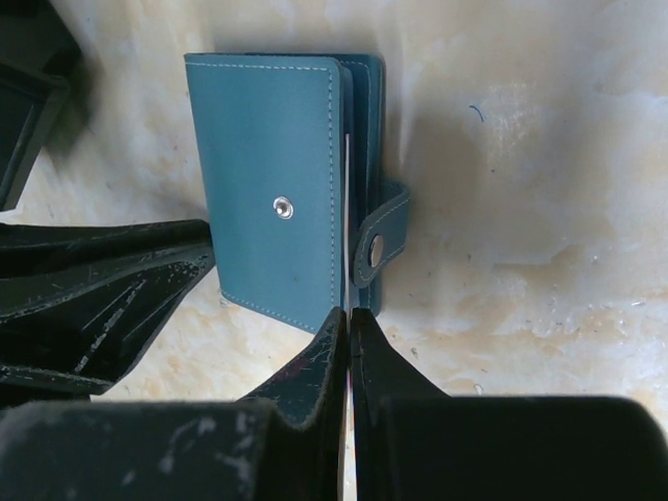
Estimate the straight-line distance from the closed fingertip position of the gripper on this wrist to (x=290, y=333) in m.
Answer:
0.088

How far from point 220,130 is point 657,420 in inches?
7.30

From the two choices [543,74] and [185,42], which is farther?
[185,42]

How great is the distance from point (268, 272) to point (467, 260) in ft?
0.260

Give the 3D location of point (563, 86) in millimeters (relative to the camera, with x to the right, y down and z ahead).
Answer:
(65, -47, 123)

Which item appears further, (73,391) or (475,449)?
(73,391)

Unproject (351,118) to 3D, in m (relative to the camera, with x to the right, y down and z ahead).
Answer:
(0.006, -0.042, 0.144)

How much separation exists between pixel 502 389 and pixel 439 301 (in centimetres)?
4.4

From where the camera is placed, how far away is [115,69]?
8.81 inches

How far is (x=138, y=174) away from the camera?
0.807 feet

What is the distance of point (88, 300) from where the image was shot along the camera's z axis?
19.3cm

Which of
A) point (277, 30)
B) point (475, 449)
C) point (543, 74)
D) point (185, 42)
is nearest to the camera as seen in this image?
point (475, 449)

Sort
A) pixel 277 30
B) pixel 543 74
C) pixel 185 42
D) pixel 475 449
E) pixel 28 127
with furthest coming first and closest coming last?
pixel 28 127
pixel 185 42
pixel 277 30
pixel 543 74
pixel 475 449

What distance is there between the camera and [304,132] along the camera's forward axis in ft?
0.488

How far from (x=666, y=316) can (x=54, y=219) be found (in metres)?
0.345

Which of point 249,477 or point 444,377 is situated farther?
point 444,377

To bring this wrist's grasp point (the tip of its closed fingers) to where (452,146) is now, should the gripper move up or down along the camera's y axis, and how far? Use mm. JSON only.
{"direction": "up", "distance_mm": 56}

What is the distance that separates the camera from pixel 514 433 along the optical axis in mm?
31

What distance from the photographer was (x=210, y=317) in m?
0.262

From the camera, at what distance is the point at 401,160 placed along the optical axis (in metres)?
0.160

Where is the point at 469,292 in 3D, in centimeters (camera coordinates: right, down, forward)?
(5.1, 1.6, 16.5)

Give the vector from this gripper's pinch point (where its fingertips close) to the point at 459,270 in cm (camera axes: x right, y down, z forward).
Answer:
(4.0, -1.4, 1.5)

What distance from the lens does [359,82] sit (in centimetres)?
14.6

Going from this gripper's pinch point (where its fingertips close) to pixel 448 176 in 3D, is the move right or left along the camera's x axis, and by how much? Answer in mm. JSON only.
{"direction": "right", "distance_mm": 33}

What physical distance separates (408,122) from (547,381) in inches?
4.22

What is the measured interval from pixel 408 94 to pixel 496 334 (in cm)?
9.3

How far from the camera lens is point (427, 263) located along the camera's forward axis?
0.559 ft
